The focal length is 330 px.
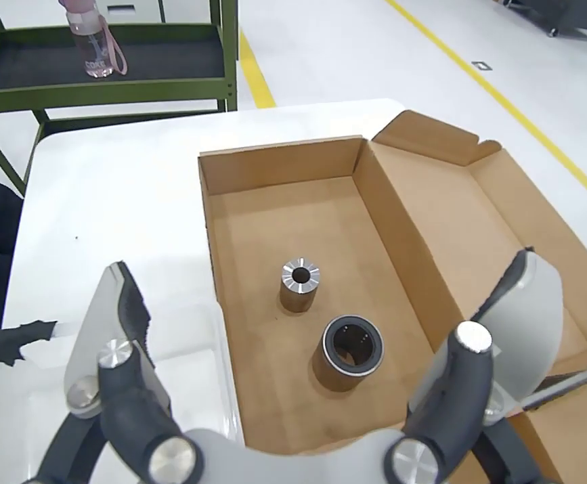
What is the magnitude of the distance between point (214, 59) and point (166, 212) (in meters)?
0.75

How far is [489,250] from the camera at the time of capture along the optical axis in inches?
14.33

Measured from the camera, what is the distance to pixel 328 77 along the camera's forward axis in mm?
1693

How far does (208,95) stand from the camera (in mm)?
851

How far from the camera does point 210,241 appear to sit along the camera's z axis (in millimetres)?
322

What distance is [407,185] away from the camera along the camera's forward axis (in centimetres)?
37.7

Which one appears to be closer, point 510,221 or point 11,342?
point 11,342

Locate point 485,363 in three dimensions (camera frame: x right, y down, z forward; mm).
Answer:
(47, 30, 76)

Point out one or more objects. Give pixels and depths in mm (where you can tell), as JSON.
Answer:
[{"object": "small steel cylinder", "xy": [299, 284], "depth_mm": 307}, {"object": "green shelf cart", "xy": [90, 32], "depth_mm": 803}, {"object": "dark ring-shaped bushing", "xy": [349, 353]}]

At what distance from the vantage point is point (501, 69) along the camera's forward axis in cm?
195.6

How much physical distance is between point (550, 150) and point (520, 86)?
60.9 centimetres

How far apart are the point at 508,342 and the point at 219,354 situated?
191mm

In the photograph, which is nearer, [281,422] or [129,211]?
[281,422]

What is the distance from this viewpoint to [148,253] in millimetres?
381

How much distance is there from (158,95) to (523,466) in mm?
952

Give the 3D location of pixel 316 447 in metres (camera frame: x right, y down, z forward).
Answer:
(0.019, 0.178, 0.276)

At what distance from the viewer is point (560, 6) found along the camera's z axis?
7.515 ft

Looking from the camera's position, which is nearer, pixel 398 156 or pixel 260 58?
pixel 398 156
